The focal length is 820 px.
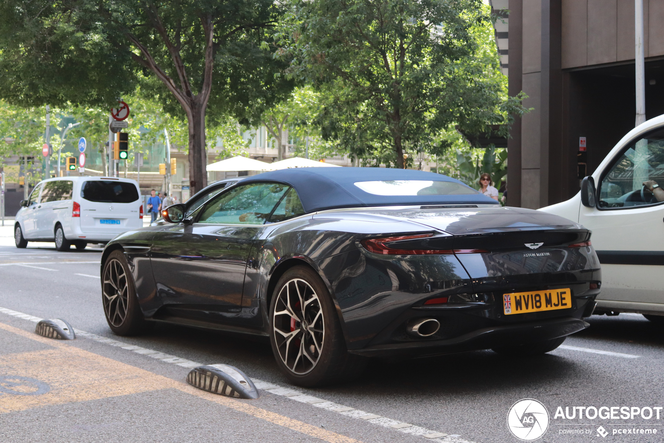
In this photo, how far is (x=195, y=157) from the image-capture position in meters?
21.8

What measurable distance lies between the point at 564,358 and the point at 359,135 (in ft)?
40.4

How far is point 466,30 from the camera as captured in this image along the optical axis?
56.0 ft

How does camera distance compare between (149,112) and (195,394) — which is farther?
(149,112)

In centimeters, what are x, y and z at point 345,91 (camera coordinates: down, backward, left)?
(-288, -1803, -31)

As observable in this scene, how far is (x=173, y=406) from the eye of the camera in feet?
14.7

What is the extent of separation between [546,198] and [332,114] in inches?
232

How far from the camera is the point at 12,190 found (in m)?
60.2

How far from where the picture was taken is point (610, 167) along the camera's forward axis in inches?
262

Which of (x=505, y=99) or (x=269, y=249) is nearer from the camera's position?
(x=269, y=249)

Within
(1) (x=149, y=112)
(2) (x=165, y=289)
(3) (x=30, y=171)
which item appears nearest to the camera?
(2) (x=165, y=289)

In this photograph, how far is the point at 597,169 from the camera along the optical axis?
6703 mm

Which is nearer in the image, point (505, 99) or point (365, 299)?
point (365, 299)

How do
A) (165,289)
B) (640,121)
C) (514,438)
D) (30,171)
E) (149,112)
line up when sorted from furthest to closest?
(30,171) > (149,112) > (640,121) > (165,289) > (514,438)

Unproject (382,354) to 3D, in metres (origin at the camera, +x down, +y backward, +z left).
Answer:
(0.72, -4.44, -0.27)

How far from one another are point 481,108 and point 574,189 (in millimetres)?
4787

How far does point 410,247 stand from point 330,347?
73 centimetres

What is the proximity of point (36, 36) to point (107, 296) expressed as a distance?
14291 millimetres

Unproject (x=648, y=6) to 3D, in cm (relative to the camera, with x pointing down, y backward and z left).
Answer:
(-465, -1762, -683)

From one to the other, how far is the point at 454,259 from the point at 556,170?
1632 cm

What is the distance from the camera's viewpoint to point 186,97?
2139cm

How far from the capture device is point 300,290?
482 cm

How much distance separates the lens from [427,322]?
14.4ft
